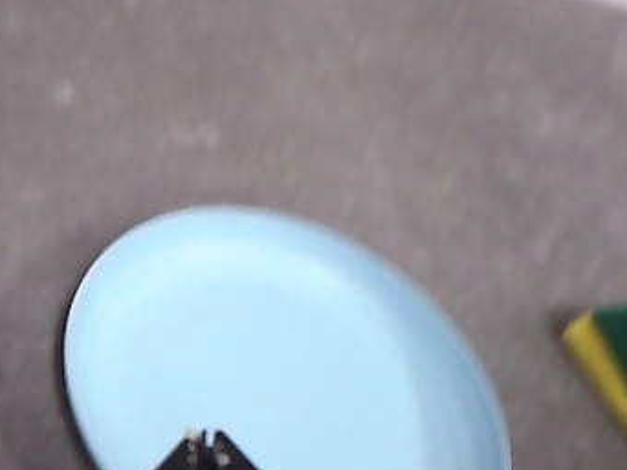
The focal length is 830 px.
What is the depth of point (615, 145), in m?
0.68
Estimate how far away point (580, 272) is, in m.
0.54
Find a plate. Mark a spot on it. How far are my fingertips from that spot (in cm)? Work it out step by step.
Where the fingertips would meet: pixel (206, 459), depth ≈ 13.3 cm
Plate: pixel (252, 325), depth ≈ 39.7 cm
Ahead = object depth - fingertip depth = 39.7 - 13.3 = 26.4 cm
Right of the fingertips ≈ 2.2 cm
Down from the fingertips ≈ -1.0 cm
Total distance = √(ahead² + right² + down²) = √(26.4² + 2.2² + (-1.0)²) = 26.5 cm
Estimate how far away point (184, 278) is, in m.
0.39
